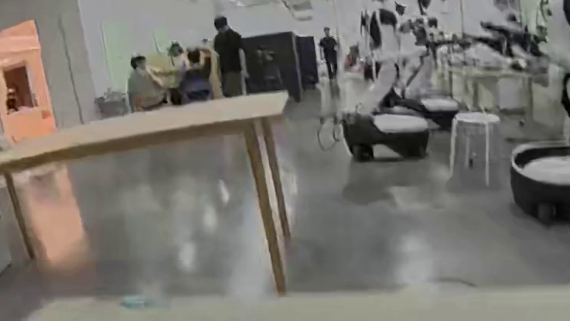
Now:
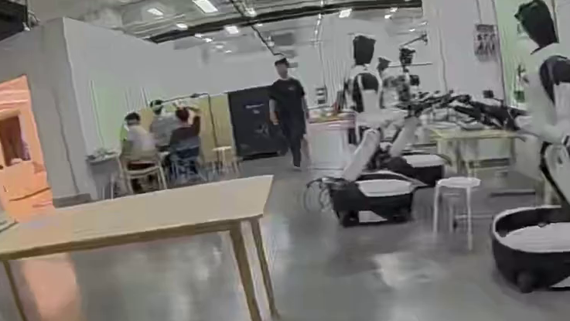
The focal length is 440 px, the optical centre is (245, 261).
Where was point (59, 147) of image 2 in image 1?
[67, 91]
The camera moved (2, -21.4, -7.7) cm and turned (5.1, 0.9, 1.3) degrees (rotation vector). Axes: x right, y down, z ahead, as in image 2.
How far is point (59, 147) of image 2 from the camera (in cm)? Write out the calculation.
Same point in image 1: (67, 91)
Lens distortion: too large to triangulate
Estimated depth ≈ 626.1 cm
